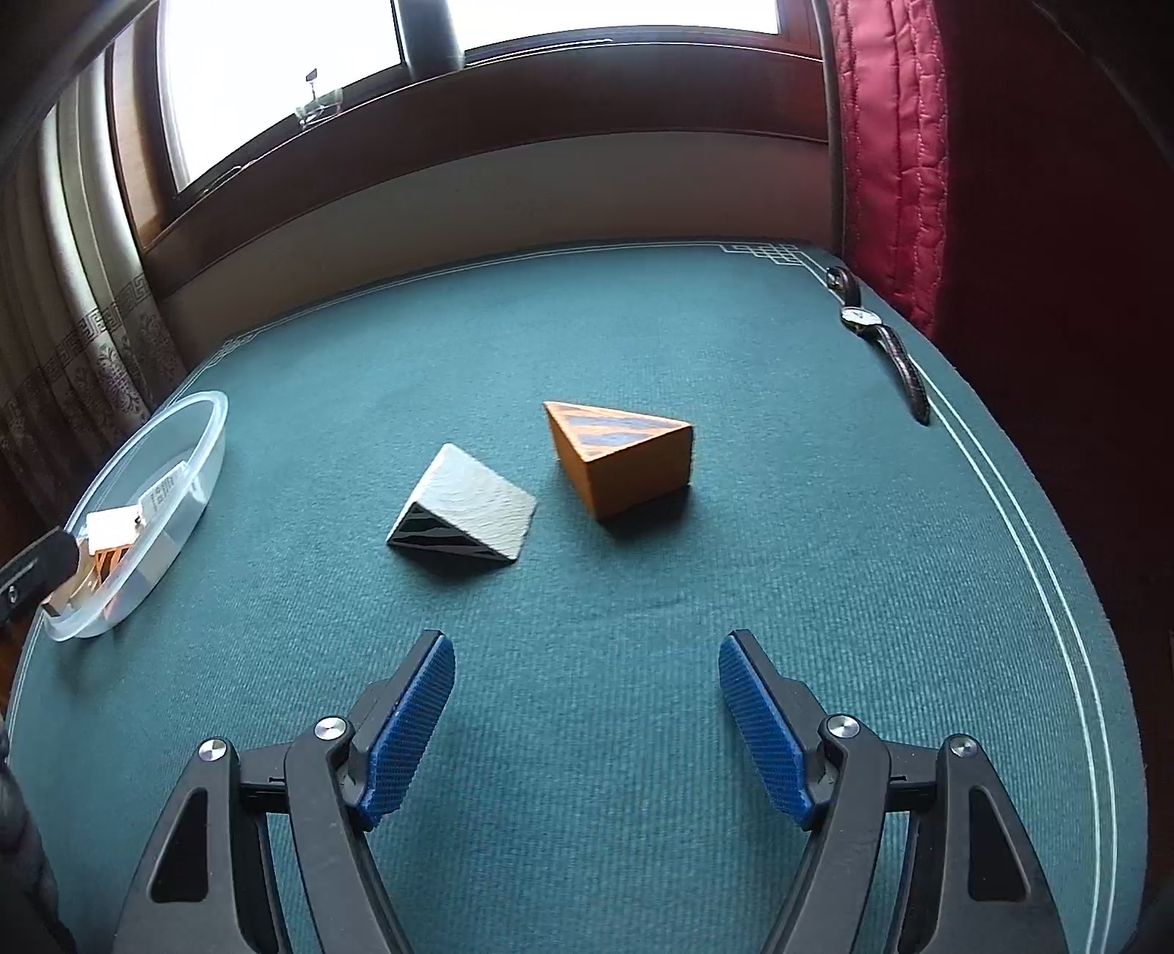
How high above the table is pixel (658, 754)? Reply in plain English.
It's 0.0 centimetres up.
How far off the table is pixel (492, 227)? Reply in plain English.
It's 2.4 centimetres up.
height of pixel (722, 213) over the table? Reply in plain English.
It's 2.0 centimetres up.
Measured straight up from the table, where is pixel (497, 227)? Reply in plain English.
Its height is 2.3 centimetres.
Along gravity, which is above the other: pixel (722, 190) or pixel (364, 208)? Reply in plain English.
It's pixel (364, 208).
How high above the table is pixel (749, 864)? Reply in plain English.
Its height is 0.0 centimetres.
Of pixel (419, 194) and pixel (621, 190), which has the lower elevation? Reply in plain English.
Pixel (621, 190) is lower.
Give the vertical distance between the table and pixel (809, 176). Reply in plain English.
It's 7.3 centimetres up.
